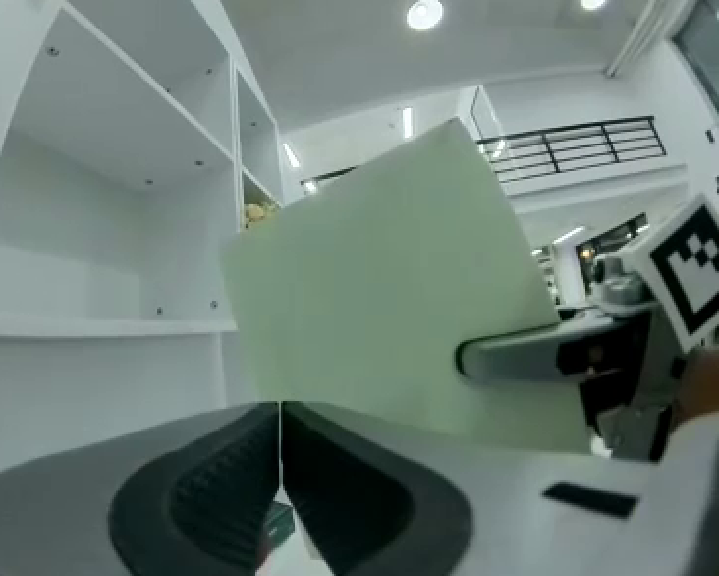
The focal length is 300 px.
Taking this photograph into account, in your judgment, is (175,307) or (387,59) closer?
(175,307)

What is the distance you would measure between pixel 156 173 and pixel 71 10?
0.357 meters

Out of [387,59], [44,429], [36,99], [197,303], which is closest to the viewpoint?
[36,99]

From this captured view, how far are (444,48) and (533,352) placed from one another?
616.6 cm

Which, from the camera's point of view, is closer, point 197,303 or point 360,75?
point 197,303

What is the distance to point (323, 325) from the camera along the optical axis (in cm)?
22.9

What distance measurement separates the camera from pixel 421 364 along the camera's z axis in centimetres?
21.2

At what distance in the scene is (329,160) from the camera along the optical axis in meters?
6.099

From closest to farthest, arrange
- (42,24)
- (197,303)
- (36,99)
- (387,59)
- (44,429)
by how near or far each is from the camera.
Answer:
1. (42,24)
2. (36,99)
3. (44,429)
4. (197,303)
5. (387,59)

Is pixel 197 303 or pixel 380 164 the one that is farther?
pixel 197 303

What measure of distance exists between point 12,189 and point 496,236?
580 mm

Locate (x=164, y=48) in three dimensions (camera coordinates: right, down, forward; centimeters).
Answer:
(-40.2, -53.5, 42.8)

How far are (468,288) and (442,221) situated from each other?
48mm

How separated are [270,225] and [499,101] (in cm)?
628.2

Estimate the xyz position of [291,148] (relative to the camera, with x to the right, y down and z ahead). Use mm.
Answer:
(-1329, -2953, 5699)

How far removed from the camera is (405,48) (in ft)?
14.136

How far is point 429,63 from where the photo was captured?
15.099ft

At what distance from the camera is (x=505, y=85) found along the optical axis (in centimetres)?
482.0

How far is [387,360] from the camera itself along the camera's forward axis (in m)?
0.217

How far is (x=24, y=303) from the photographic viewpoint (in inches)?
9.62

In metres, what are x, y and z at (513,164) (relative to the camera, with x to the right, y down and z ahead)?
(2.702, -1.990, 4.764)

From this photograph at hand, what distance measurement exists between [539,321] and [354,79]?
5709 mm

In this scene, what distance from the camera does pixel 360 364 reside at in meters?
0.222
